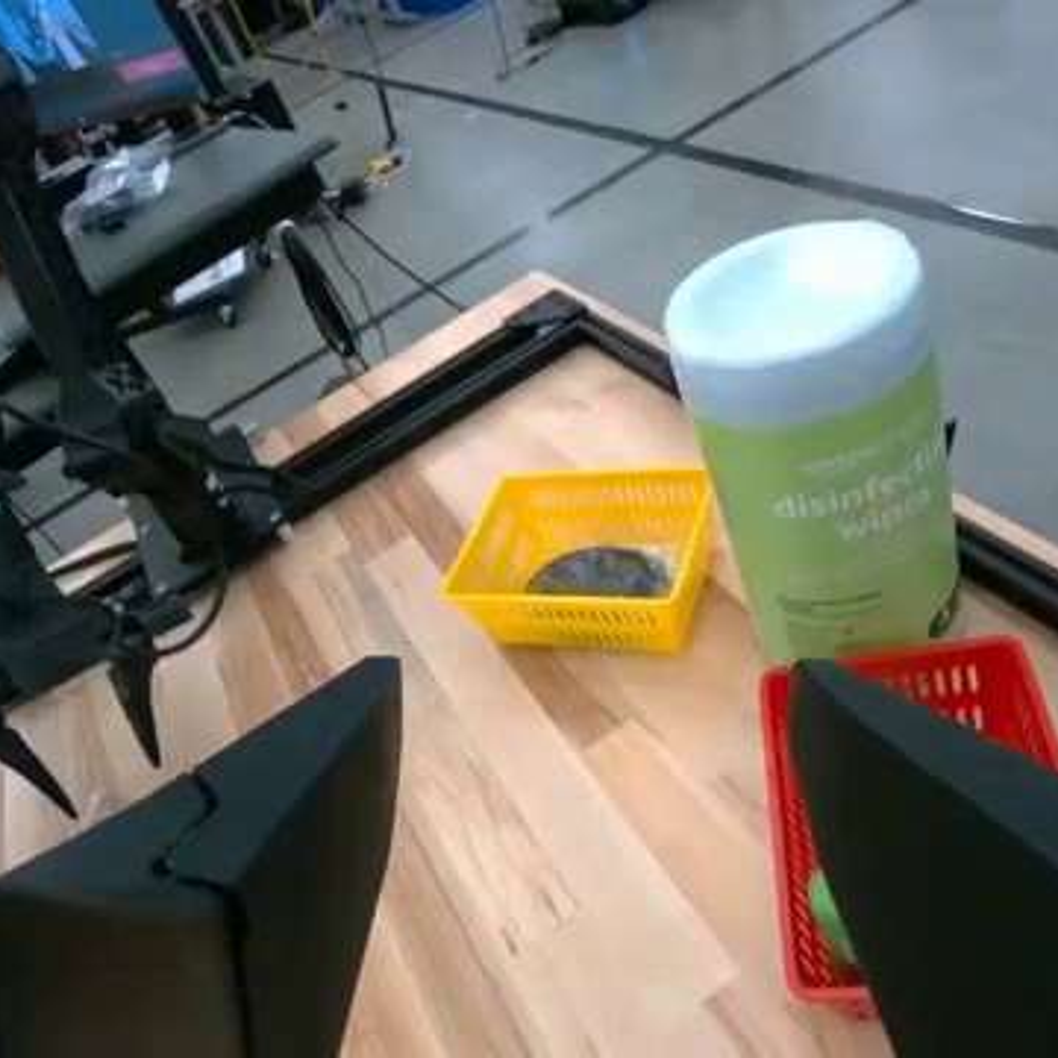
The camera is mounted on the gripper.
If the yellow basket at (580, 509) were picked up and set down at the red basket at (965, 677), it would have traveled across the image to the right.
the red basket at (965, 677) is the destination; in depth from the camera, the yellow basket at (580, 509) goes closer
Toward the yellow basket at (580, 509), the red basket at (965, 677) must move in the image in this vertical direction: up.
